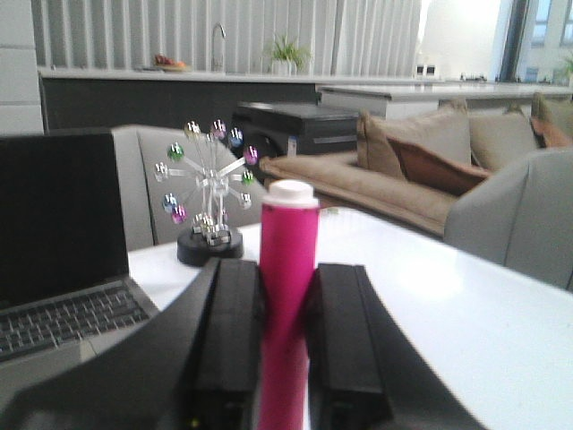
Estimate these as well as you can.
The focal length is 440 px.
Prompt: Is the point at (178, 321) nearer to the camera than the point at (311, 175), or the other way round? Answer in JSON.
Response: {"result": "point at (178, 321)"}

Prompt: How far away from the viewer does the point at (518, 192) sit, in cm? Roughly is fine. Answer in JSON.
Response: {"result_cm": 101}

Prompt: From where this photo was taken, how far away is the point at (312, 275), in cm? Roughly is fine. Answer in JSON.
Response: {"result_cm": 11}

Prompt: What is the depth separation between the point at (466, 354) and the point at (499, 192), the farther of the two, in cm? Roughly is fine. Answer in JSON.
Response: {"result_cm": 52}

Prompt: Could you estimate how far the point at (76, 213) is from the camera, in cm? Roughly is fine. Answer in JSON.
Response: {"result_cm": 55}

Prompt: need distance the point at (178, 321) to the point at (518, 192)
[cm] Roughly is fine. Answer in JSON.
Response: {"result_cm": 108}

